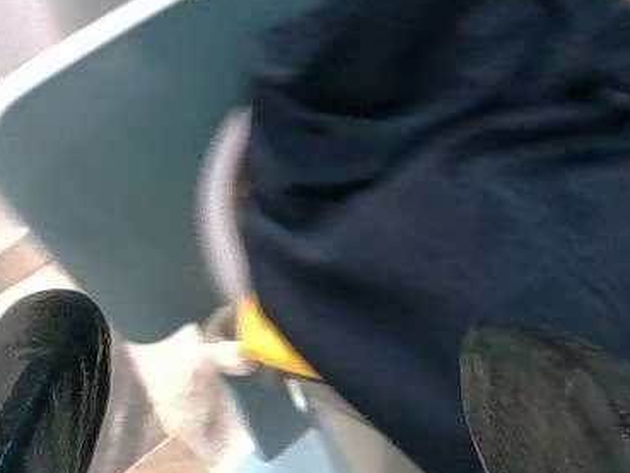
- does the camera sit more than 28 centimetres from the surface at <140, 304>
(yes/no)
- yes
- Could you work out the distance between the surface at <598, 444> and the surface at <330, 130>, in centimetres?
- 23.9 centimetres
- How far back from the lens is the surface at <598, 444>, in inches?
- 2.7 inches
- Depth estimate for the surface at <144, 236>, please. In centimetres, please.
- 41.3 centimetres
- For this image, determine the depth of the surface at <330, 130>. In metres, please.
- 0.299 metres
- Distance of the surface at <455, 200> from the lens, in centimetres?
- 23.3 centimetres
